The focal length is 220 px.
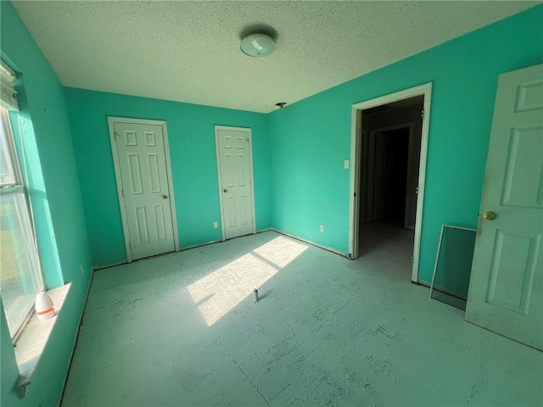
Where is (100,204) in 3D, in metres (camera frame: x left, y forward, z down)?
(2.26, 2.92, 0.02)

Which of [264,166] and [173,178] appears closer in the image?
[173,178]

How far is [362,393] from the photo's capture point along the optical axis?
4.19 ft

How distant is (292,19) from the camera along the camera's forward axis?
61.5 inches

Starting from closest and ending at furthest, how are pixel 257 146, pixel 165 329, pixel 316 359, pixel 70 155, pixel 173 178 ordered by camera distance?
pixel 316 359 → pixel 165 329 → pixel 70 155 → pixel 173 178 → pixel 257 146

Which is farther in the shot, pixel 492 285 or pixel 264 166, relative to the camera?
pixel 264 166

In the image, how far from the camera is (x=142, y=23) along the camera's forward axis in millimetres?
1541

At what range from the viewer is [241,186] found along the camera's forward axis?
4086mm

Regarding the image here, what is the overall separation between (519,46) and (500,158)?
2.69ft

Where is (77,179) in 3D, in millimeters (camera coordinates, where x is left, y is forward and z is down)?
(2366, 2699, -295)

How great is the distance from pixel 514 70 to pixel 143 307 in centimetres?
354

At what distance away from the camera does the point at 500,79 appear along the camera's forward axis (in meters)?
1.56

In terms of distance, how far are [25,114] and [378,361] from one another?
283 centimetres

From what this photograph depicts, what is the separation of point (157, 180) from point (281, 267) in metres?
2.18

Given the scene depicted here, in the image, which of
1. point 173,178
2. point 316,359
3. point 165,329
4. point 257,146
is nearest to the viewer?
point 316,359

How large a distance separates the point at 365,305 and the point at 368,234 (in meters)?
2.31

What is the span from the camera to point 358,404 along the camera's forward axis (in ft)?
4.01

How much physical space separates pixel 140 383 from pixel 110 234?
2.25m

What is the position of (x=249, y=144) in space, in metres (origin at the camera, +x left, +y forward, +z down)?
(0.40, 4.06, -1.08)

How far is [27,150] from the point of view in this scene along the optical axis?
1.48m

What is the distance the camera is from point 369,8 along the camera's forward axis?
1.47 m

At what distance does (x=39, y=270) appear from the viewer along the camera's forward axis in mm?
1544

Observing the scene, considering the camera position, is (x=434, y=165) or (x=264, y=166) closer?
(x=434, y=165)
